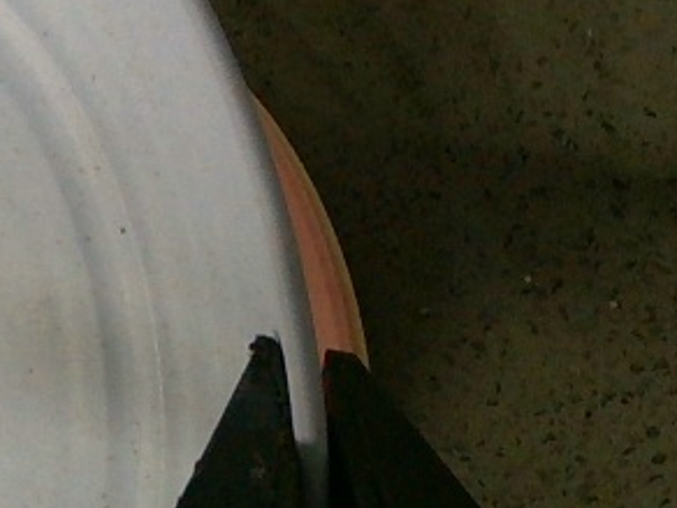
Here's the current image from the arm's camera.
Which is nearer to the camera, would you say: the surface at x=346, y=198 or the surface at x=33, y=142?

the surface at x=33, y=142

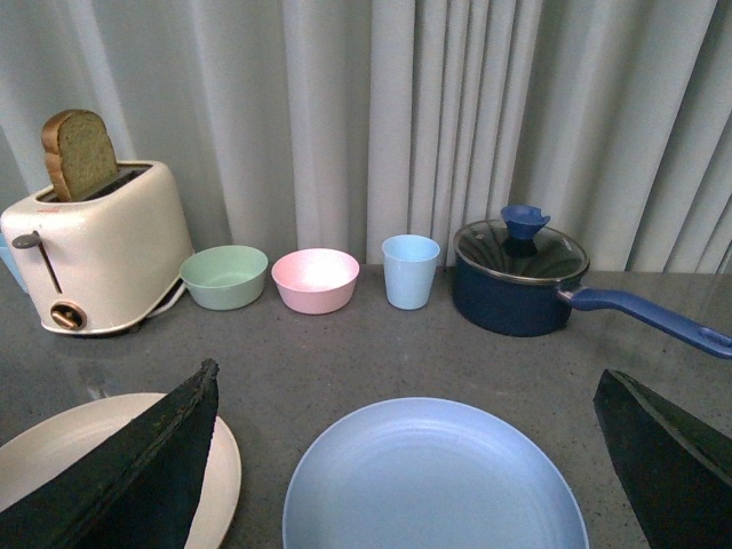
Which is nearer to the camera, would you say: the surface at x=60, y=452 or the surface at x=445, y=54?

the surface at x=60, y=452

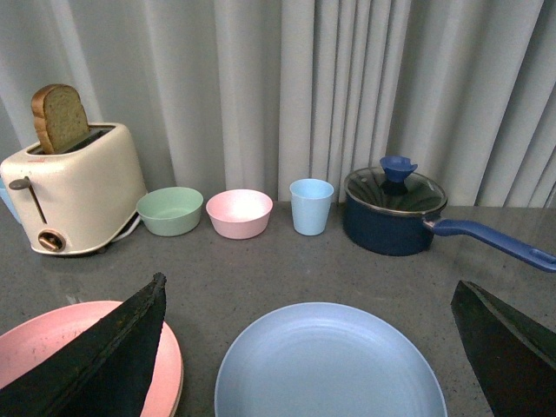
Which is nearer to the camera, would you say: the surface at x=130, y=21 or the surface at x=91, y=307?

the surface at x=91, y=307

